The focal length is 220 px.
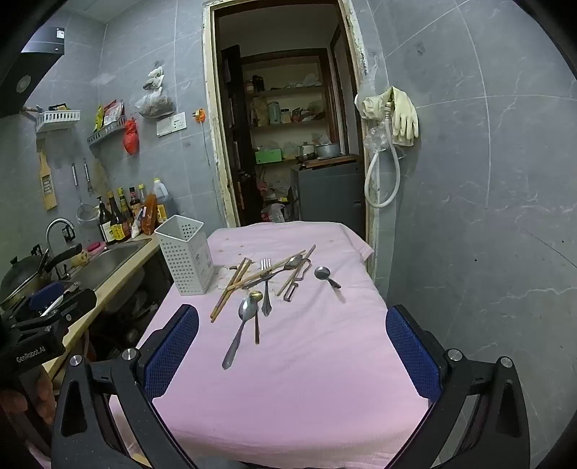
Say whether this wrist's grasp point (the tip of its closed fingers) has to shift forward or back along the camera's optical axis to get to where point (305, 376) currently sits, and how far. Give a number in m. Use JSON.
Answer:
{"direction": "forward", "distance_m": 0.140}

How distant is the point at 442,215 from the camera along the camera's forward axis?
627mm

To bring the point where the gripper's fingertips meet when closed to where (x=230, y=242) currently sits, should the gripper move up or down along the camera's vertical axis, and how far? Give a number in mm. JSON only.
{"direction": "up", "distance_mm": 39}

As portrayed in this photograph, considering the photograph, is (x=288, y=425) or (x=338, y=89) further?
(x=338, y=89)

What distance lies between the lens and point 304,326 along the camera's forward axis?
1.184ft

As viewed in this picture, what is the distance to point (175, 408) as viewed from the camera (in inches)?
8.49

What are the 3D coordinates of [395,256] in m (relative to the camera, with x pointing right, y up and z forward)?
(0.568, -0.071, 1.098)

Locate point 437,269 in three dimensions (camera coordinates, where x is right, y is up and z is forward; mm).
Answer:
(549, -98, 690)

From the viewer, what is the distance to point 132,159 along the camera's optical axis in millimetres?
922

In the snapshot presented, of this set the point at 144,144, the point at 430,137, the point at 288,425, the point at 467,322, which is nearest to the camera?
the point at 288,425

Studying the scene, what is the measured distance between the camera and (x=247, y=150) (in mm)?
1771

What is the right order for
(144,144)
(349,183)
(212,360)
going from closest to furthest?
1. (212,360)
2. (144,144)
3. (349,183)

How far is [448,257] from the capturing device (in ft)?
2.020

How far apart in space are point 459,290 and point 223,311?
27.21 inches

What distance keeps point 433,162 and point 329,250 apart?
1.642 feet

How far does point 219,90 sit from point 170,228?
2.642 ft

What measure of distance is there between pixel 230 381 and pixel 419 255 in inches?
33.85

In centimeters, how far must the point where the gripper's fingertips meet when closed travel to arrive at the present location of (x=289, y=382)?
20.4

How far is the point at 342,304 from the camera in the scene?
39.8 centimetres

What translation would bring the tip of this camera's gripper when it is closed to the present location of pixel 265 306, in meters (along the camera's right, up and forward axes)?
(-0.048, -0.087, 0.292)

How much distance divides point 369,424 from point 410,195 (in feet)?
2.934

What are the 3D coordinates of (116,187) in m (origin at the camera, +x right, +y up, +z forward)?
(-1.021, 0.327, 0.976)

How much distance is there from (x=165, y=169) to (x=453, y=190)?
1.242 metres

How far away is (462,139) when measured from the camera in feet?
1.436

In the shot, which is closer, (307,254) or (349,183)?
(307,254)

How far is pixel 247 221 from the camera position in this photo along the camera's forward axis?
1.891 metres

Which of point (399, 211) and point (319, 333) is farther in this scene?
point (399, 211)
